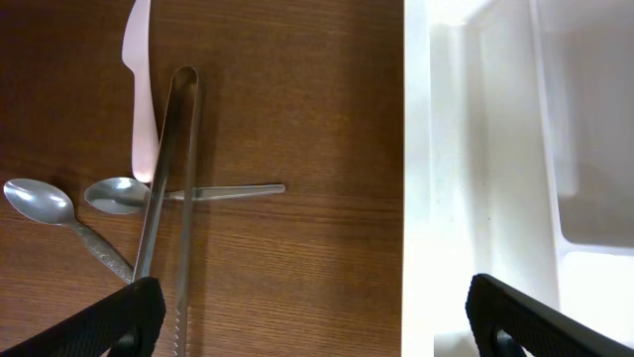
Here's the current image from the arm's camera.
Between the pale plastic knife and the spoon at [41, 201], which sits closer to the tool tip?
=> the spoon
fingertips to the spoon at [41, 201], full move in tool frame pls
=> left: 7.6 inches, down: 1.6 inches, forward: 4.8 inches
